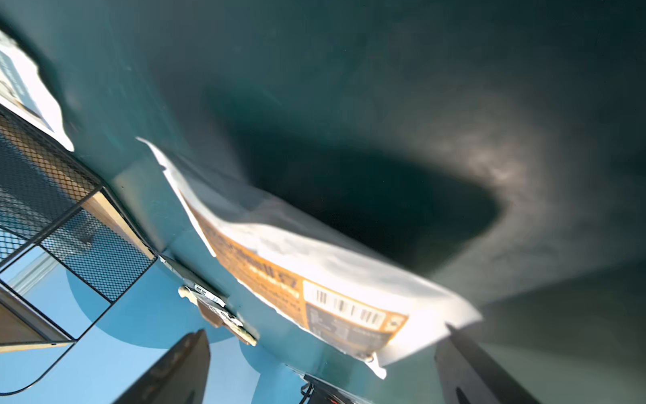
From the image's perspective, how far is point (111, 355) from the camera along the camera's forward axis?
0.75 metres

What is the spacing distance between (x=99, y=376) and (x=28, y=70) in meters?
0.92

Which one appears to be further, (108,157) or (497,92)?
(108,157)

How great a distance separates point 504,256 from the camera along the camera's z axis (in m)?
0.06

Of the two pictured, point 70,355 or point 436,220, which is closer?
point 436,220

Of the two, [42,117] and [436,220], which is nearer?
[436,220]

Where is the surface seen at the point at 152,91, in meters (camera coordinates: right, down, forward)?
(-0.056, -0.034, 0.087)

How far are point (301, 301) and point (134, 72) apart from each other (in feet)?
0.28

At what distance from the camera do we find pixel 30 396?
66.7 centimetres

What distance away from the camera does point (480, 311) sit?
0.08 metres

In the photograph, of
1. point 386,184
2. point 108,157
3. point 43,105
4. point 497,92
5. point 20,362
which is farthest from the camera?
point 20,362

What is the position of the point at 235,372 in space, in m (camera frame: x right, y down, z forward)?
(-0.275, 0.492, 0.838)

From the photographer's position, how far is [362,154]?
6.1 cm

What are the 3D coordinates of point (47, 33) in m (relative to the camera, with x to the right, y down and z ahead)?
(-0.102, -0.058, 0.095)

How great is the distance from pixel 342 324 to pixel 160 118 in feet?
0.30

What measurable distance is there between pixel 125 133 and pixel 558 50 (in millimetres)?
154

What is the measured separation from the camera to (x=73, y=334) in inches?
29.10

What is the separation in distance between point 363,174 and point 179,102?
0.06 metres

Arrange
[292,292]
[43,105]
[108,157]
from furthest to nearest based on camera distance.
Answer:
[108,157]
[43,105]
[292,292]

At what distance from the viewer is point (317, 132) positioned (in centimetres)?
6.3

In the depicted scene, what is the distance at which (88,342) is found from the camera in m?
0.74

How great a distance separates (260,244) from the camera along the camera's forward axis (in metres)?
0.08

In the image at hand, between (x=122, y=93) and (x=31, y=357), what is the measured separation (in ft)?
3.31
